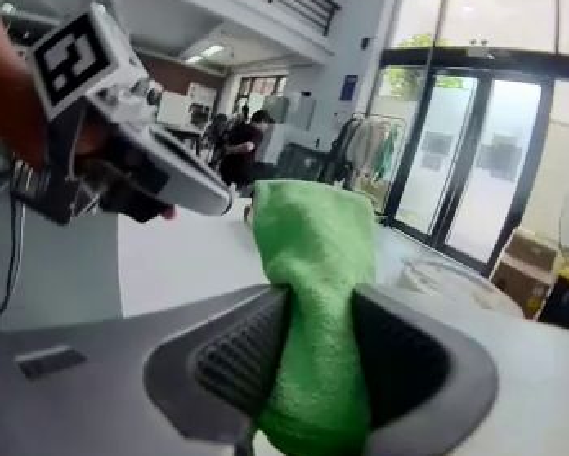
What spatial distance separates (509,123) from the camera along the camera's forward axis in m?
1.973

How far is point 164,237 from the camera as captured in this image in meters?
0.486

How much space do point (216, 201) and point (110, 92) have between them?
124 mm

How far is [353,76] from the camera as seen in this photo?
340.6cm

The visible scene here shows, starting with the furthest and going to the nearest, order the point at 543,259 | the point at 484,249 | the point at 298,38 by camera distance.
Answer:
the point at 298,38
the point at 484,249
the point at 543,259

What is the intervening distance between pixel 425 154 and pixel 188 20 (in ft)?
16.102

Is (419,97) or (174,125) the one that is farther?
(419,97)

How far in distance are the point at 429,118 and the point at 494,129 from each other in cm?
90.5

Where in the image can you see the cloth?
(316,304)

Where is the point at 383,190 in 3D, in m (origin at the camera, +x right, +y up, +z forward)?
(1.496, 0.532, 3.528)

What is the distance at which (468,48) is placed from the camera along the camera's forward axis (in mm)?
2078

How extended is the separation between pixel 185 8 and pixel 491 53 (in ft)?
16.133

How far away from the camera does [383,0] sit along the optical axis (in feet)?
8.997

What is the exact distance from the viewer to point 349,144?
323.7cm

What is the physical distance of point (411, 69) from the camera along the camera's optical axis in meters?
2.864

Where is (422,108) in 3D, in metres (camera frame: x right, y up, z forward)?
(1.904, 1.586, 2.785)

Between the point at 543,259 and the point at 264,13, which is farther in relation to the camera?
the point at 264,13

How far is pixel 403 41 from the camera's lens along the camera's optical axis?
114.04 inches
